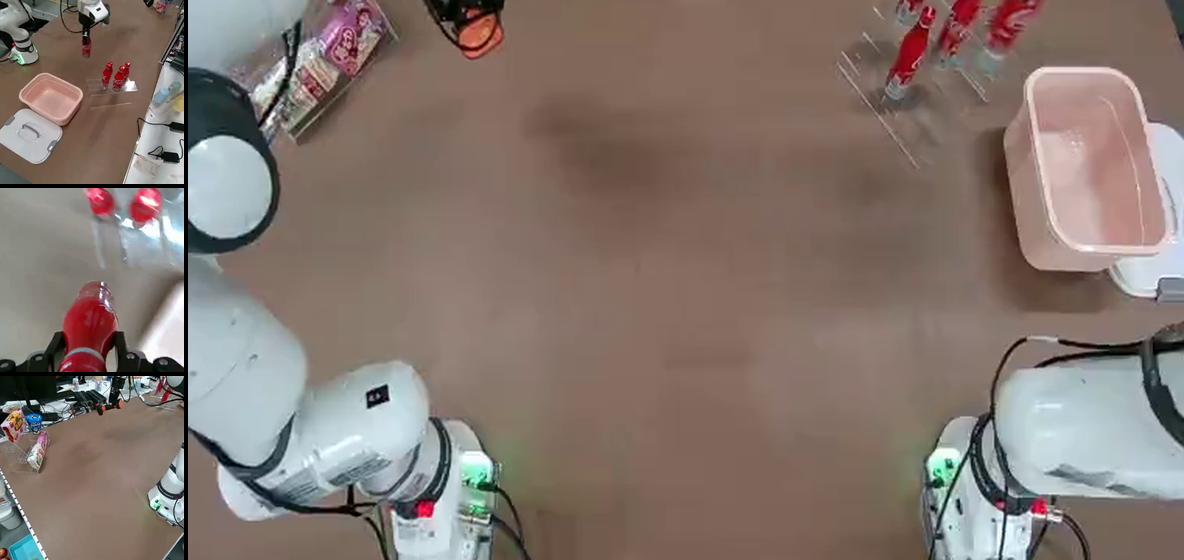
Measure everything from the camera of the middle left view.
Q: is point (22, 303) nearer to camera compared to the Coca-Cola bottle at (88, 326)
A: nope
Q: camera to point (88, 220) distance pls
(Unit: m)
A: 0.506 meters
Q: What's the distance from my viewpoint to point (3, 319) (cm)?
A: 65.2 centimeters
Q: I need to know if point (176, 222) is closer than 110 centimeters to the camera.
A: yep
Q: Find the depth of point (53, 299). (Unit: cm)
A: 58.8 centimeters
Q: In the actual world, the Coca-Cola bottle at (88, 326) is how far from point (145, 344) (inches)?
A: 12.0 inches
